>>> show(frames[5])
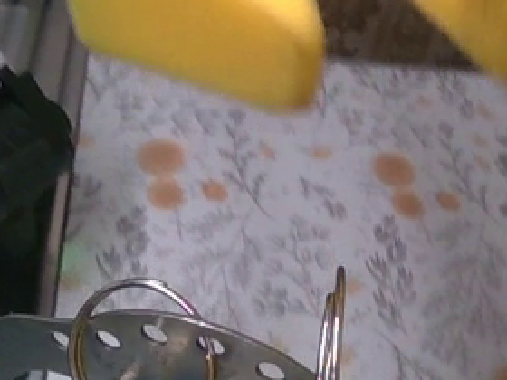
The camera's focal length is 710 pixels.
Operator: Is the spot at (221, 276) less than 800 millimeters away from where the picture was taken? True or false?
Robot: True
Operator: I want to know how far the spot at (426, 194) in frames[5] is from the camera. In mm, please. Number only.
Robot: 611
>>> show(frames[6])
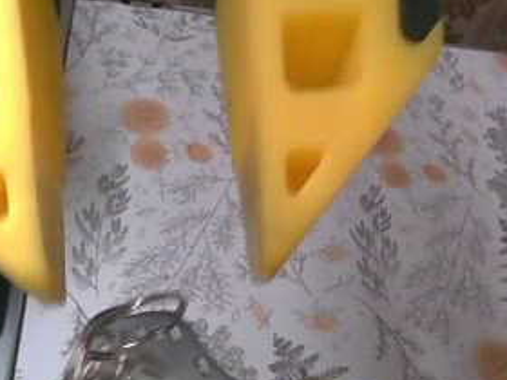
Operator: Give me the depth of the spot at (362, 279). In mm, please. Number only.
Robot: 518
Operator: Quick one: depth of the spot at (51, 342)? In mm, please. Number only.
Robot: 447
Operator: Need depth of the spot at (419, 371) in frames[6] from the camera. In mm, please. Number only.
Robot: 478
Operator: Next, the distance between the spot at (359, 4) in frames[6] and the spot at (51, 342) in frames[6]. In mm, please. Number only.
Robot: 400
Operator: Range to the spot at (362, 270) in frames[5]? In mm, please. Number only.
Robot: 547
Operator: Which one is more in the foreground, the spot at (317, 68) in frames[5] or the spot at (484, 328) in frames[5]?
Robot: spot at (317, 68) in frames[5]
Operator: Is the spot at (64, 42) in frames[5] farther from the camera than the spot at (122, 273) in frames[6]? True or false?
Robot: True
